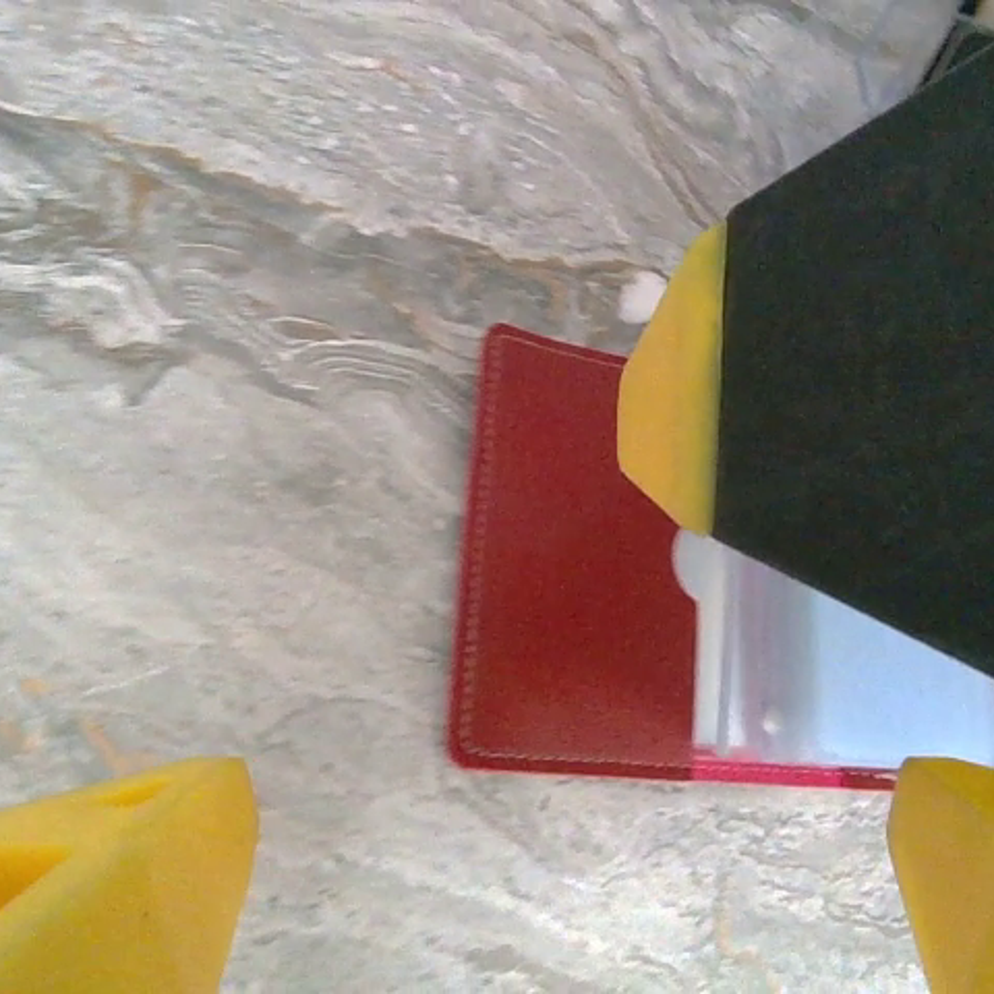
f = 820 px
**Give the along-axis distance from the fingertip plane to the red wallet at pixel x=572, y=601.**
About 9.1 cm

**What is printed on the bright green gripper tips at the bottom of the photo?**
The tips are yellow, not green, and no print is visible.

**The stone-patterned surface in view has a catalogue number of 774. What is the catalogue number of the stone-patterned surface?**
774

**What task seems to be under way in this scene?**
A gripper seems to be reaching for or handling a wallet-like holder.

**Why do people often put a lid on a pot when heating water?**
A lid keeps heat in, so the water boils faster.

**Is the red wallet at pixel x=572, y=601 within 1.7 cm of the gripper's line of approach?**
No

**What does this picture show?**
A red wallet-like holder with clear plastic sleeves lies on a grey, marble-patterned surface, with yellow gripper tips and a black, yellow-tipped shape around it.

